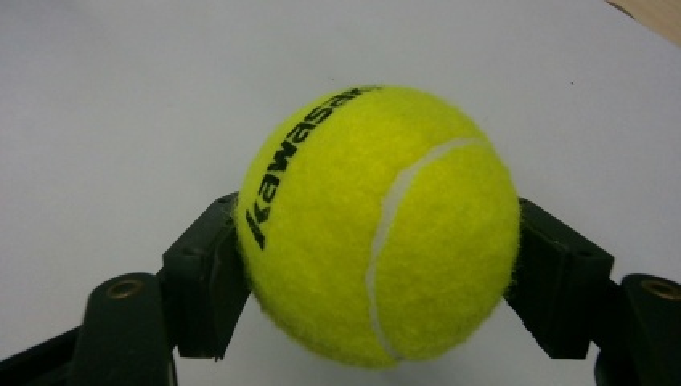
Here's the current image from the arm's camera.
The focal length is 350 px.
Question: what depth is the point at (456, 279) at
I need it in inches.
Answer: roughly 2.5 inches

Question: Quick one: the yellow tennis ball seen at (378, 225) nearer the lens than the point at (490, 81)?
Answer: yes

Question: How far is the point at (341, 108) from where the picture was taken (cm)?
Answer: roughly 7.1 centimeters

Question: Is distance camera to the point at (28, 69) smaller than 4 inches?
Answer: no

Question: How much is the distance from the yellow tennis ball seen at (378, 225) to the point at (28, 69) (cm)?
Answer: roughly 23.4 centimeters

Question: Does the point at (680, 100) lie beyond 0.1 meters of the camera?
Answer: yes

